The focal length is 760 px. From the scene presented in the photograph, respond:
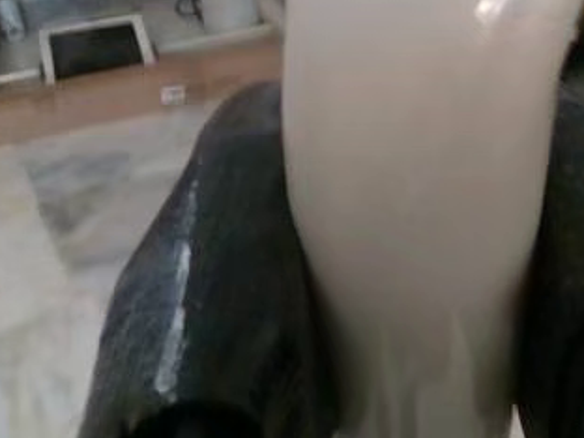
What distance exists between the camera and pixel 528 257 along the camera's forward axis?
65 mm

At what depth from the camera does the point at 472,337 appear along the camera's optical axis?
0.219 feet

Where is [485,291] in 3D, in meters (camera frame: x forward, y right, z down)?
(0.065, 0.016, 0.006)

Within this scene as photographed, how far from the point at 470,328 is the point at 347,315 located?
0.01 meters

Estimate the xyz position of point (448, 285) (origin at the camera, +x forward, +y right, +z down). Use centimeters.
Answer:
(6.3, 1.3, 0.5)

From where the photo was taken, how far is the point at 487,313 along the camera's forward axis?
0.216 feet

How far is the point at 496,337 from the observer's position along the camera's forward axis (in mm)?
68

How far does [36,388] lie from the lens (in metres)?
1.04

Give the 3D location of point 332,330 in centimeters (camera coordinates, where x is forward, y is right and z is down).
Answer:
(6.8, 0.4, 1.0)

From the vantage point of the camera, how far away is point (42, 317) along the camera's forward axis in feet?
3.75

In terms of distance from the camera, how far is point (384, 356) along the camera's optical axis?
6.7cm

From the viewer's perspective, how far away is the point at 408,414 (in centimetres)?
7.0

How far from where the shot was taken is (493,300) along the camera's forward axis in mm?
65
